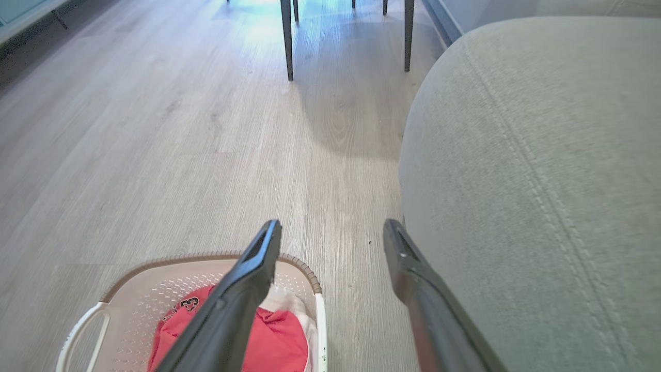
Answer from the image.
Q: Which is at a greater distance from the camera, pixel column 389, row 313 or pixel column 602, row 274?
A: Pixel column 389, row 313
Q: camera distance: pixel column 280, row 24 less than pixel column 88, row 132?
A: No
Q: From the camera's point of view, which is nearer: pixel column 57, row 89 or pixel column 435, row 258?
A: Pixel column 435, row 258
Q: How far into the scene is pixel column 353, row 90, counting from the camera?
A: 81 centimetres
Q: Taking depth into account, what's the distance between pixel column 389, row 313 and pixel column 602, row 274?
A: 34 centimetres
